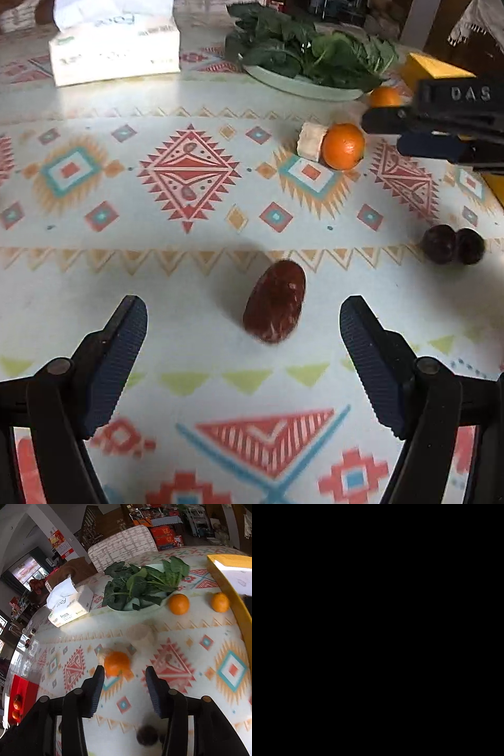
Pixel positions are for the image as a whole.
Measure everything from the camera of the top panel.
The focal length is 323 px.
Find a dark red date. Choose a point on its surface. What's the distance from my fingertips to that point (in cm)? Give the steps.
Where the fingertips would meet: pixel (243, 298), depth ≈ 13.1 cm
Dark red date: pixel (274, 301), depth ≈ 14.2 cm
Forward = object depth - fingertip depth = 14.2 - 13.1 = 1.1 cm
Right of the fingertips ≈ 1.4 cm
Down from the fingertips ≈ 0.5 cm
Distance = √(forward² + right² + down²) = √(1.1² + 1.4² + 0.5²) = 1.8 cm
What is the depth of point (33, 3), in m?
0.539
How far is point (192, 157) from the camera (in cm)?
23.5
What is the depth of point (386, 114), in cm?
18.3
